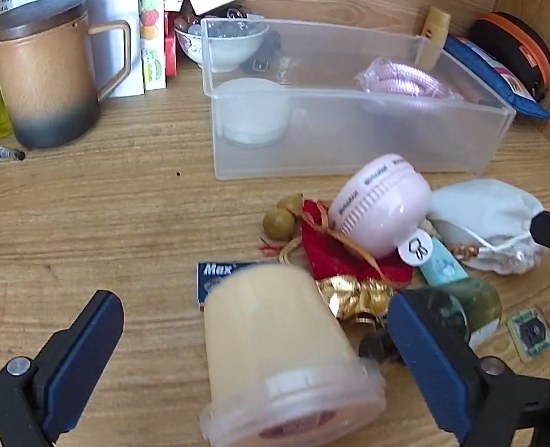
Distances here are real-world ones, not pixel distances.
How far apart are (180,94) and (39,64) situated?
0.154 meters

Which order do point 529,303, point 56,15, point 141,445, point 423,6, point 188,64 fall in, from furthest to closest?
point 423,6 > point 188,64 > point 529,303 > point 56,15 > point 141,445

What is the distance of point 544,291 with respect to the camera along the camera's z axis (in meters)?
0.209

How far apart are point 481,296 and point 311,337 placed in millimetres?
101

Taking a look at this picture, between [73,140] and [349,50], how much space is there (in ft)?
0.954

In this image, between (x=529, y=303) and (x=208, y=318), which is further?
(x=529, y=303)

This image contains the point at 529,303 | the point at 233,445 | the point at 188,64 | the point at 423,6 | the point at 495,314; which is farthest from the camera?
the point at 423,6

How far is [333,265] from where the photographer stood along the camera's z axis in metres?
0.178

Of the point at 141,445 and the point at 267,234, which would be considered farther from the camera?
the point at 267,234

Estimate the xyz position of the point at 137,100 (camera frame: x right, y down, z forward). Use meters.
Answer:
(-0.135, -0.121, 0.306)

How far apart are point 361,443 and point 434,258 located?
117mm

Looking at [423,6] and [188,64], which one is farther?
[423,6]

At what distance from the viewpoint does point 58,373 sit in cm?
6.5

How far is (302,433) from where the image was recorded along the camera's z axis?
0.107m

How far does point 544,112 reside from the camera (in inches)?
14.31

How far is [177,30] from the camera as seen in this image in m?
0.308

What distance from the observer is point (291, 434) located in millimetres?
104

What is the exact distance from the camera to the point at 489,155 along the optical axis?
270 millimetres

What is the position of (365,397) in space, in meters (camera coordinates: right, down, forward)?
(0.029, 0.056, 0.099)

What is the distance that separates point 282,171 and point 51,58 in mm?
194

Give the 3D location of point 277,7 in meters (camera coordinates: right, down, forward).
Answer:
(0.006, -0.278, 0.383)

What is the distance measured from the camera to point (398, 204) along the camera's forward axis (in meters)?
0.173

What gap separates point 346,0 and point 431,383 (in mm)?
471
